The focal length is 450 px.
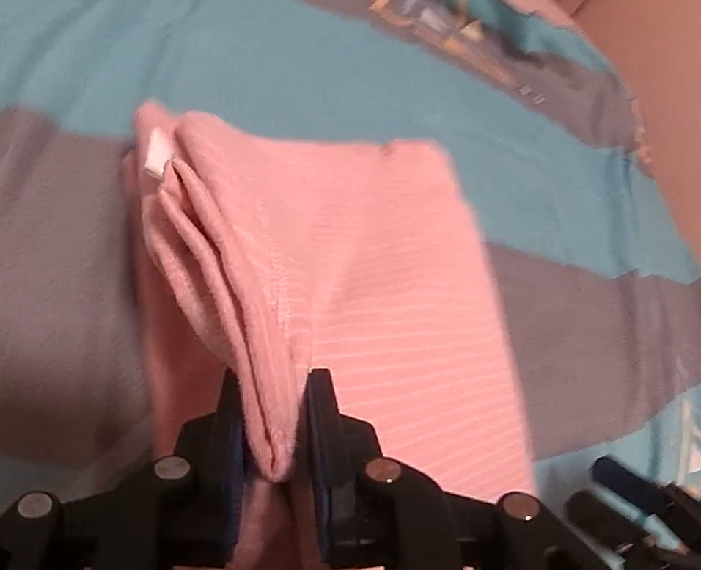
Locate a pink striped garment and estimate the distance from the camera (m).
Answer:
[370,260], 0.188 m

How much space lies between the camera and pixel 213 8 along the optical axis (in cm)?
29.6

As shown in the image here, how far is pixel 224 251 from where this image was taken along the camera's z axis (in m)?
0.108

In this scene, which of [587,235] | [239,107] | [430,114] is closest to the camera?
[239,107]

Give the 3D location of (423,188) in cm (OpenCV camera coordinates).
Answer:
(4.0, -5.1, 23.6)

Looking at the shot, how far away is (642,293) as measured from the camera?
18.46 inches

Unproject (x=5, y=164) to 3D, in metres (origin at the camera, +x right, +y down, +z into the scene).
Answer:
(-0.161, -0.057, 0.161)

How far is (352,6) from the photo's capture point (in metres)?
0.417

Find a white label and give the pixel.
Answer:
[155, 155]

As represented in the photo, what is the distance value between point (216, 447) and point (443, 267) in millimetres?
148

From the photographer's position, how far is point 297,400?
10.5cm

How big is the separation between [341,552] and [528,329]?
27.3 centimetres

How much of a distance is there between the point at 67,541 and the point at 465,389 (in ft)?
0.515

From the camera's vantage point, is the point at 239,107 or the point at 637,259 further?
the point at 637,259

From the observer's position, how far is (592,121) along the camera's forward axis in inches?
24.94

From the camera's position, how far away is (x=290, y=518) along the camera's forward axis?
3.78 inches

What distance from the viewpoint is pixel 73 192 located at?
0.178m

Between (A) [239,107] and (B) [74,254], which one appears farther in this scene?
(A) [239,107]

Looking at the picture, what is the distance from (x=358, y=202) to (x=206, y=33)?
0.629 feet
